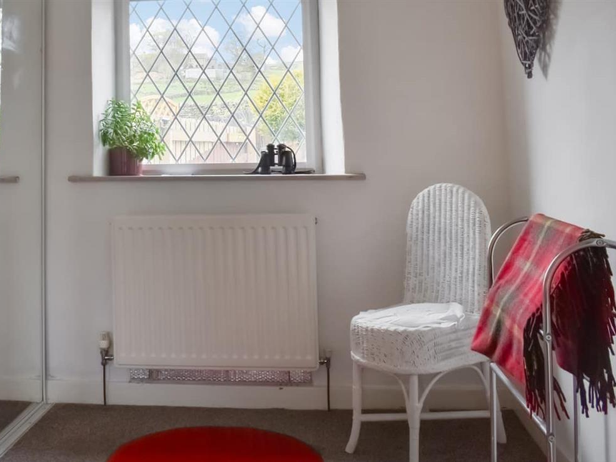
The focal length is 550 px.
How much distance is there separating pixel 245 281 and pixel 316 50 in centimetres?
108

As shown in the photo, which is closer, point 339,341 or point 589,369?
point 589,369

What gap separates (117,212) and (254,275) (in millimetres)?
624

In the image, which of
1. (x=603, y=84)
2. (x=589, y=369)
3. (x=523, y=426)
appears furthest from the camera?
(x=523, y=426)

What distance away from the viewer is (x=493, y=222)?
6.88ft

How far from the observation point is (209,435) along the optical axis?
1944 mm

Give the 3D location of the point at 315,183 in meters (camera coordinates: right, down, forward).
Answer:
(0.03, -0.19, 2.16)

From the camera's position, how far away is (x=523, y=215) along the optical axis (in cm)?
192

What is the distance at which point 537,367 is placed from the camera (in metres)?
1.09

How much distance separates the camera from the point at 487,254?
1636 millimetres

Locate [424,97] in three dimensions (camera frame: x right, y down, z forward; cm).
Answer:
(45, -51, 210)

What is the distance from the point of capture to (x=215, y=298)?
211 centimetres

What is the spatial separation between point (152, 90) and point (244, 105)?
1.39ft

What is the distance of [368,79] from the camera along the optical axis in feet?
6.96

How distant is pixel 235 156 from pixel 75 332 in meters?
1.00

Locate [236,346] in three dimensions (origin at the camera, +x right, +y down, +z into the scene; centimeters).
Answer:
(-28, 44, 211)

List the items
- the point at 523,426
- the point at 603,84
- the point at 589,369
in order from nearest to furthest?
1. the point at 589,369
2. the point at 603,84
3. the point at 523,426

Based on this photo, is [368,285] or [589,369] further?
[368,285]

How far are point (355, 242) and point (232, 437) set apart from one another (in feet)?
2.79

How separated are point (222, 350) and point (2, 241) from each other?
3.09ft

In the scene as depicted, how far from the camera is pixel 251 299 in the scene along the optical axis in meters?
2.10

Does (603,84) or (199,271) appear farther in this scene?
(199,271)

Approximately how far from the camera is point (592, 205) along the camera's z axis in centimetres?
137
